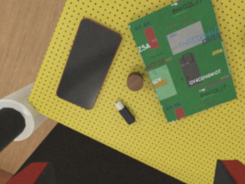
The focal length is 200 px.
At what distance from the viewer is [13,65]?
4.281ft

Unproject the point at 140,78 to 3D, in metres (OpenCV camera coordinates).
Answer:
(0.032, -0.023, 0.344)

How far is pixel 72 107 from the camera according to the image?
0.401 m

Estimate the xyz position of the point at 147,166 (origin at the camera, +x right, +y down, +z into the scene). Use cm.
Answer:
(13.6, 40.8, 106.9)

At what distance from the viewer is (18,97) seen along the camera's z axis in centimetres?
40.1

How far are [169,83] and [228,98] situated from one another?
0.111 metres

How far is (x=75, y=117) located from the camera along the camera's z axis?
1.333 feet

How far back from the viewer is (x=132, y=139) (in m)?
0.413

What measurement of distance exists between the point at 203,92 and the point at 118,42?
17.5 centimetres

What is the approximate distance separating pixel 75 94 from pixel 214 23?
0.270 metres

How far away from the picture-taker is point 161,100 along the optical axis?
361 millimetres

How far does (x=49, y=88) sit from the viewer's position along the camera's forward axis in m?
0.392

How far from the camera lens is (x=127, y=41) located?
35.5 centimetres
